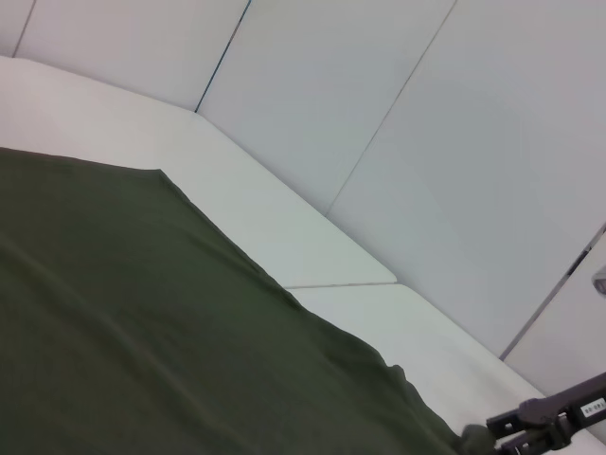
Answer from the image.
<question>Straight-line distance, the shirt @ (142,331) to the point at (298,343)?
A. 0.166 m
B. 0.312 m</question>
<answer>A.</answer>
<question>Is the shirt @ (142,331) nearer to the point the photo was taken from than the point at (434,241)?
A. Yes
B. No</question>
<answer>A.</answer>
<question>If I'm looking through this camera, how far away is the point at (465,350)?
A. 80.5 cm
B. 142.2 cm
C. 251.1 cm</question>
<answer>A.</answer>
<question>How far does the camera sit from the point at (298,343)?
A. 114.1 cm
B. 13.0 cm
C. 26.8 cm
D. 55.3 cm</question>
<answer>D.</answer>
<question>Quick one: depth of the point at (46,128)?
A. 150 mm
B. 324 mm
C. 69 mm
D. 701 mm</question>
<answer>D.</answer>
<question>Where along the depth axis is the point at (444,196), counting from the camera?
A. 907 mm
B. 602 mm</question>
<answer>A.</answer>
